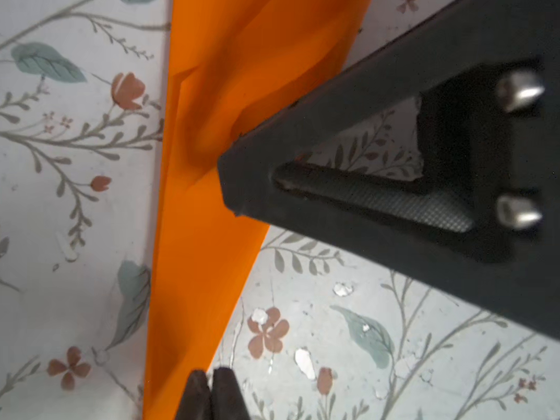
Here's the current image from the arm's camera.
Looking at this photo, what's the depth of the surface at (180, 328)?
118 mm.

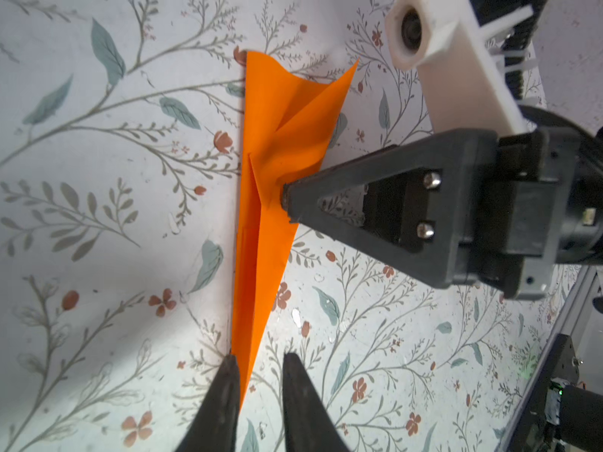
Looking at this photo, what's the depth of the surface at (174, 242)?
124 mm.

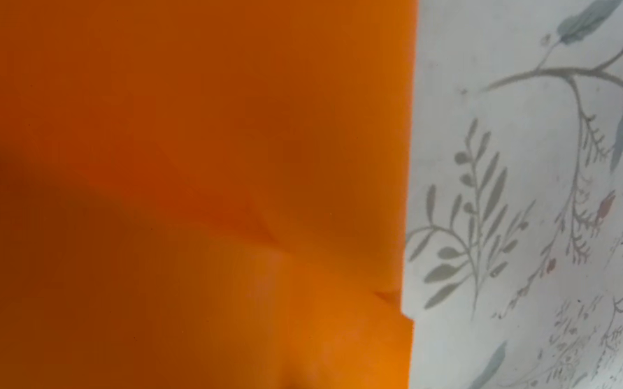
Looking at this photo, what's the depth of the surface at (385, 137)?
71 mm.

